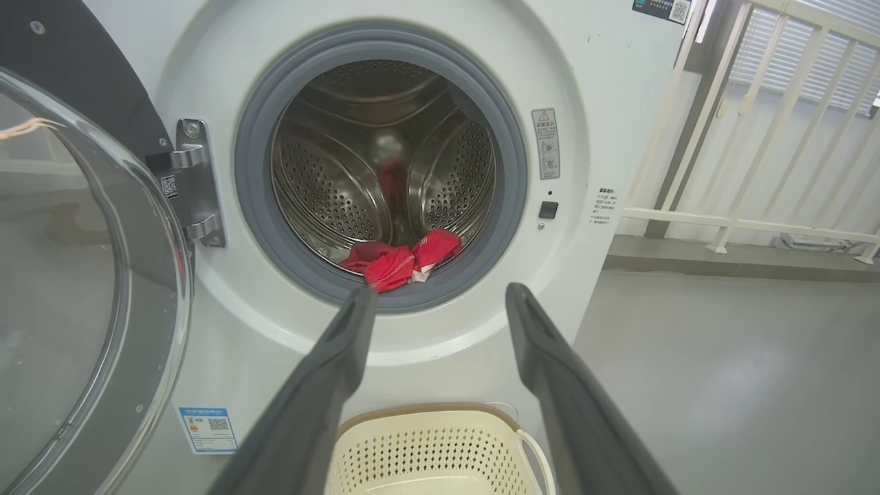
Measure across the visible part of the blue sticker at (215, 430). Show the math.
True size ≈ 7.0 cm
Edge pixels: (185, 430), (232, 430)
Apparent size = 232 - 185 = 47 px
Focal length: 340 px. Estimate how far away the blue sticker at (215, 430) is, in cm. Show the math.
Distance from the camera = focal length * true size / apparent size = 340 * 7.0 / 47 = 50.6 cm
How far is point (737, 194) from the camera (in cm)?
151.8
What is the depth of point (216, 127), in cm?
33.3
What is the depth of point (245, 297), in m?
0.42
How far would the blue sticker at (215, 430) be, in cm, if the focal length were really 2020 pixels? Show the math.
Distance from the camera = focal length * true size / apparent size = 2020 * 7.0 / 47 = 300.9 cm
